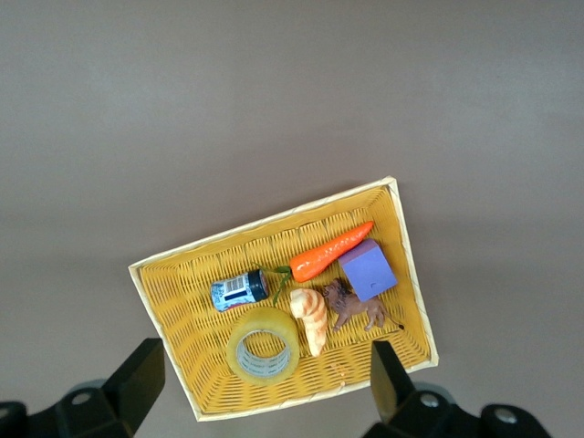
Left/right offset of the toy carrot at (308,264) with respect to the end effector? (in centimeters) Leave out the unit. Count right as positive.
+3.5
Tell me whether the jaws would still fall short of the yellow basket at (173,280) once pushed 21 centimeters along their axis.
Yep
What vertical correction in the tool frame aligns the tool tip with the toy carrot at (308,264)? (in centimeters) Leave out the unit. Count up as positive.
-4.5
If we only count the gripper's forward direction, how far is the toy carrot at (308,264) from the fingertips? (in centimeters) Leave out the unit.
35.1
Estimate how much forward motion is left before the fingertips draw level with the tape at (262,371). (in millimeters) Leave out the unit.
368
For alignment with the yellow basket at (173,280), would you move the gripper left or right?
left
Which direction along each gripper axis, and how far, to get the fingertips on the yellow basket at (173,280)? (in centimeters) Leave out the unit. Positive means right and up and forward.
(-17.5, -8.0, +38.6)
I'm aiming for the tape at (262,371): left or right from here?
left
